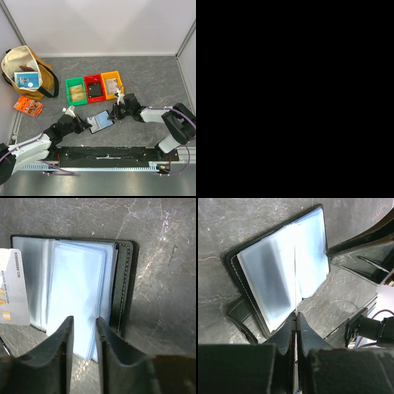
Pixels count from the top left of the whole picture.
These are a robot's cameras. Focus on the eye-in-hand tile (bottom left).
Follow the gripper's pointing line: does it get within 5 cm of the white card at pixel (4, 285)? nope
Would the gripper still be short of the white card at pixel (4, 285) after advancing 3 cm in the direction it points? yep
